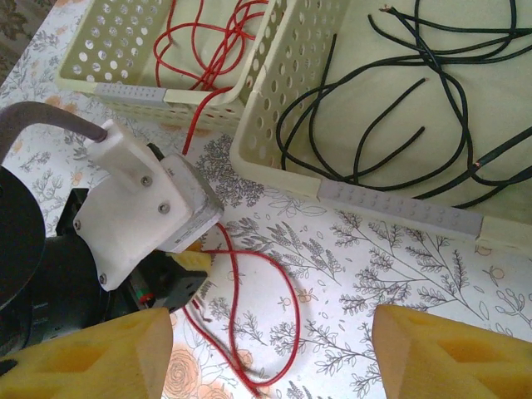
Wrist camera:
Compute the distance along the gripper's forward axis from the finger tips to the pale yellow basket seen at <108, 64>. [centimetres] 30.7
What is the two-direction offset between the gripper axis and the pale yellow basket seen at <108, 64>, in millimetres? left: 171 / up: 57
